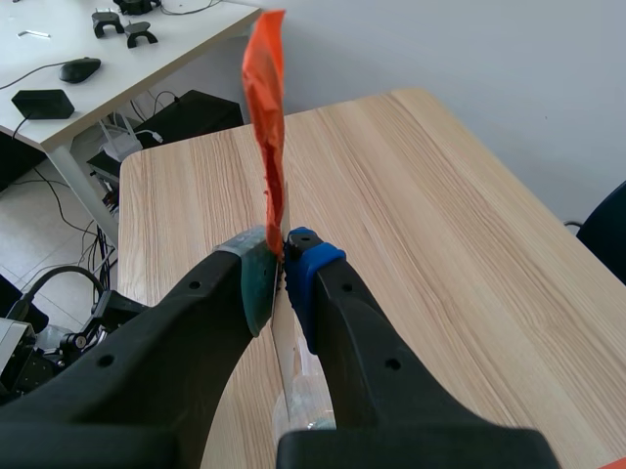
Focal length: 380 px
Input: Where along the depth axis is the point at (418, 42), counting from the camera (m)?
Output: Roughly 0.968 meters.
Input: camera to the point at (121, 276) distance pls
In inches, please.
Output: It's roughly 20.5 inches from the lens.
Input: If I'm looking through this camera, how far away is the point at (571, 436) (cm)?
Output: About 36.3 centimeters.
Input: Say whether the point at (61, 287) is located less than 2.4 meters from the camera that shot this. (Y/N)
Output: Y
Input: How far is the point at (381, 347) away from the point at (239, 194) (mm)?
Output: Best guess: 563 millimeters.
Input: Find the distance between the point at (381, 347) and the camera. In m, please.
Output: The depth is 0.069 meters.
